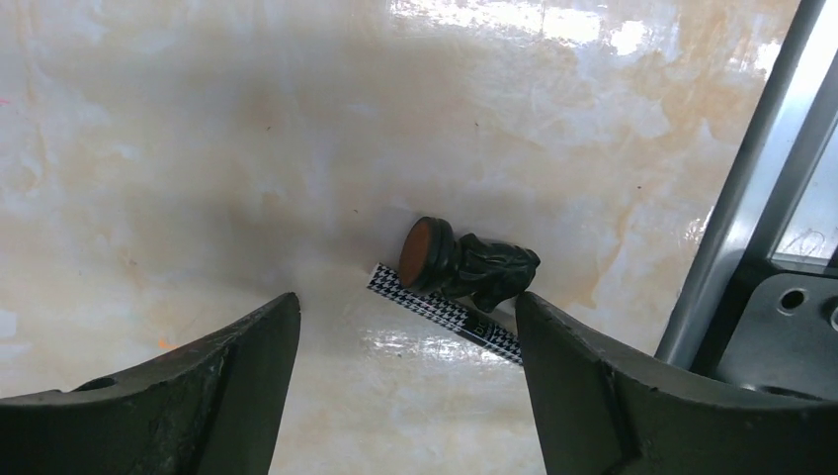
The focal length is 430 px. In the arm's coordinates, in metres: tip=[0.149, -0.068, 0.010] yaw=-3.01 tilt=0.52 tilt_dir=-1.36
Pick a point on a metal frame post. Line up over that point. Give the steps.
Metal frame post: at (751, 178)
Spot straight below the gripper: (407, 299)
Offset right in the picture ≈ 0.109 m
Offset up in the picture ≈ 0.043 m
Picture right, in the arm's axes = (cos(yaw), sin(yaw)) = (cos(-3.01), sin(-3.01)) = (-0.991, -0.131)
Picture up, in the arm's axes = (-sin(yaw), cos(yaw)) = (0.131, -0.991)
Move = offset right × picture right + offset up × picture up = 0.109 × (-0.991, -0.131) + 0.043 × (0.131, -0.991) = (-0.102, -0.057) m
Target = tip + move = (0.149, -0.068) + (-0.102, -0.057) = (0.047, -0.125) m
Length of the move = √((-0.102)² + (-0.057)²) = 0.117 m
Lined up already (within 0.02 m)? 0.117 ≥ 0.02, so no
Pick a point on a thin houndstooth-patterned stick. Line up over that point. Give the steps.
Thin houndstooth-patterned stick: at (445, 310)
Spot straight below the gripper: (407, 299)
Offset right in the picture ≈ 0.013 m
Offset up in the picture ≈ -0.003 m
Picture right, in the arm's axes = (cos(yaw), sin(yaw)) = (cos(-3.01), sin(-3.01)) = (-0.991, -0.131)
Picture up, in the arm's axes = (-sin(yaw), cos(yaw)) = (0.131, -0.991)
Move = offset right × picture right + offset up × picture up = 0.013 × (-0.991, -0.131) + (-0.003) × (0.131, -0.991) = (-0.013, 0.001) m
Target = tip + move = (0.149, -0.068) + (-0.013, 0.001) = (0.136, -0.067) m
Length of the move = √((-0.013)² + 0.001²) = 0.013 m
Lined up already (within 0.02 m)? 0.013 < 0.02, so yes
